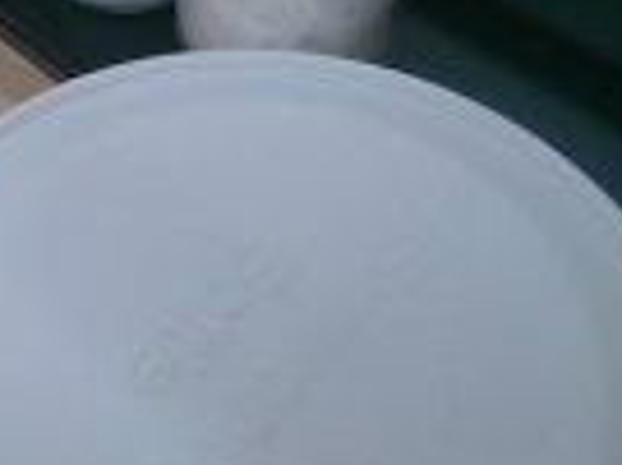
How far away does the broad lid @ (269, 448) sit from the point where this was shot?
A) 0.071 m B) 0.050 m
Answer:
A
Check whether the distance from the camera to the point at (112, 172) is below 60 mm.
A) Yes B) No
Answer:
B
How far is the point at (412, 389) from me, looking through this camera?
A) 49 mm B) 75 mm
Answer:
B
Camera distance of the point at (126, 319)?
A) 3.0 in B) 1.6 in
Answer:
A
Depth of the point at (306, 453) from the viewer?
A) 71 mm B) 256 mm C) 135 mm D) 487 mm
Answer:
A
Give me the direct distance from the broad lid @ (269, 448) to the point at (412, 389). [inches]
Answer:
0.5 in
